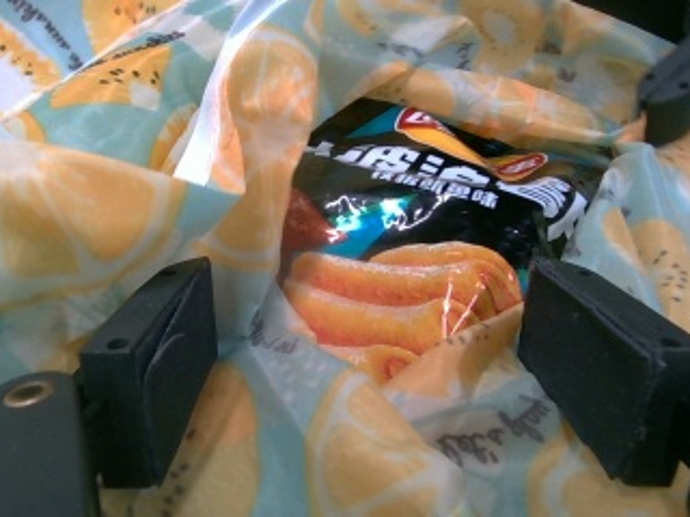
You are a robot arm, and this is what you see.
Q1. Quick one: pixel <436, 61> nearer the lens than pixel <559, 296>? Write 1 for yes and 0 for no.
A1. 0

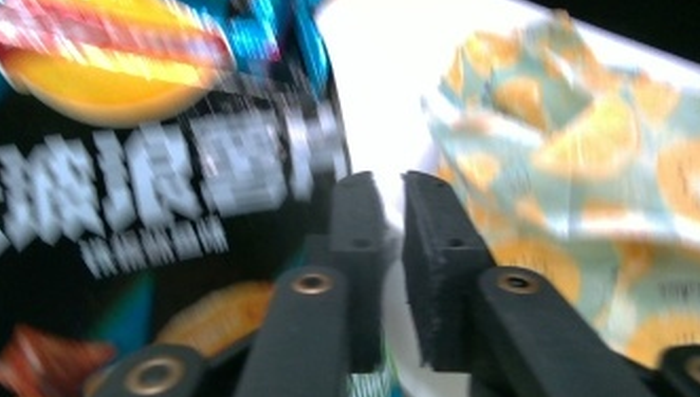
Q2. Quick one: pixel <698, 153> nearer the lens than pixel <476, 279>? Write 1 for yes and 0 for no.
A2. 0

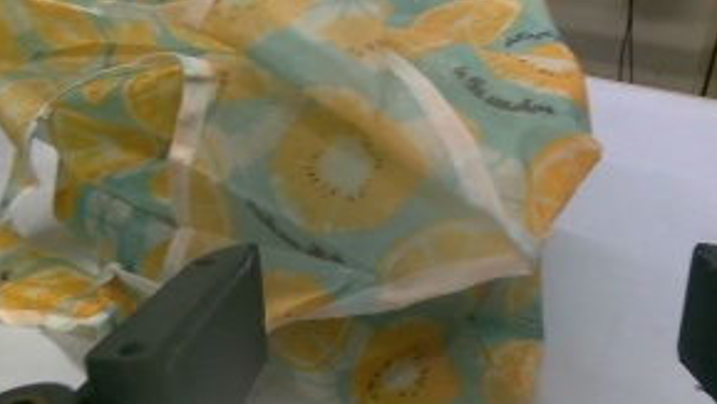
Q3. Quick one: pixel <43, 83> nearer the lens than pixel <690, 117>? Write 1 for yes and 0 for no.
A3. 1

